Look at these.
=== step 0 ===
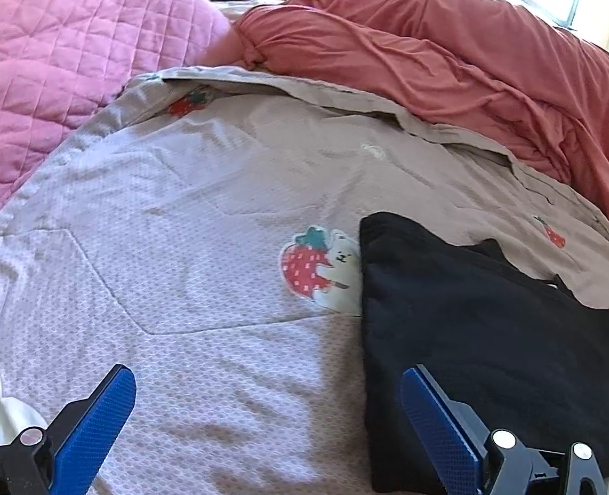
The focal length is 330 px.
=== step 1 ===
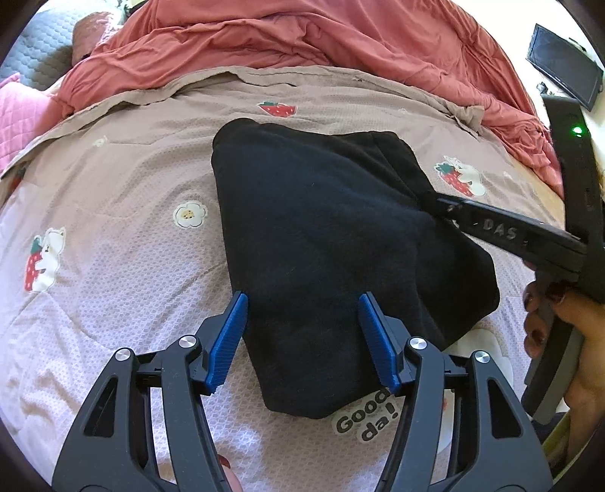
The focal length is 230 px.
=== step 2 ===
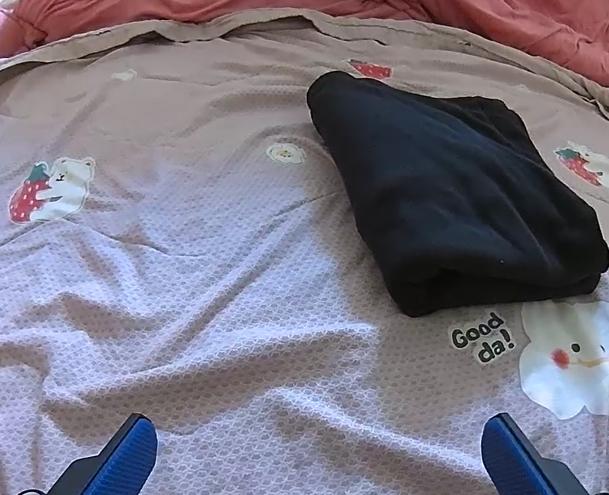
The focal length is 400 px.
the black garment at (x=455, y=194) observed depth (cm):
24.2
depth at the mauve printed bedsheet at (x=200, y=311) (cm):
21.8
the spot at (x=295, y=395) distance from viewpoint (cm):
18.9
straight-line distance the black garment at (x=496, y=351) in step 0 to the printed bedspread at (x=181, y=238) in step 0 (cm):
26.2
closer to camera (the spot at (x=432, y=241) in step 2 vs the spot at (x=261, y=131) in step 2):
spot at (x=432, y=241) in step 2
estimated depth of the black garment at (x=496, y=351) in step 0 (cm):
20.7
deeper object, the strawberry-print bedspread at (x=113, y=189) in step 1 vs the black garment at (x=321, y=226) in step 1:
strawberry-print bedspread
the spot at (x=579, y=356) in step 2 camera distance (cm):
22.2
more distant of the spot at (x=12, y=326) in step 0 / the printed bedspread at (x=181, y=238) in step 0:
printed bedspread at (x=181, y=238) in step 0
